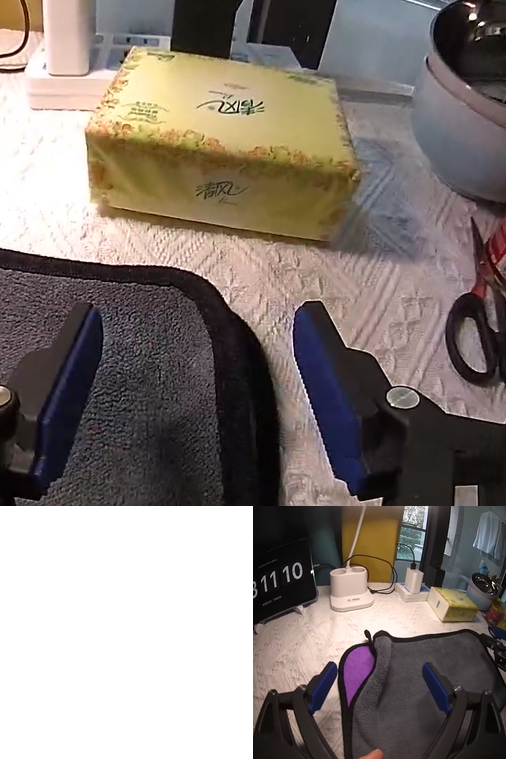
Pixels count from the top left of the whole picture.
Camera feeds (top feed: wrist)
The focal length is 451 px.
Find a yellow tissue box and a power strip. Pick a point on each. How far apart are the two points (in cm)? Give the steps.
Yellow tissue box: pixel (225, 146), depth ~ 18.7 cm
Power strip: pixel (72, 90), depth ~ 27.2 cm
Offset across the image ~ 10.1 cm
Depth offset = 27.2 - 18.7 = 8.5 cm
Distance = sqrt(offset across the image**2 + depth offset**2) = sqrt(10.1**2 + 8.5**2) = 13.2 cm
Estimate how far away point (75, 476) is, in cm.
11.8
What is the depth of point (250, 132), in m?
0.194
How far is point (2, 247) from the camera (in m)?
0.194
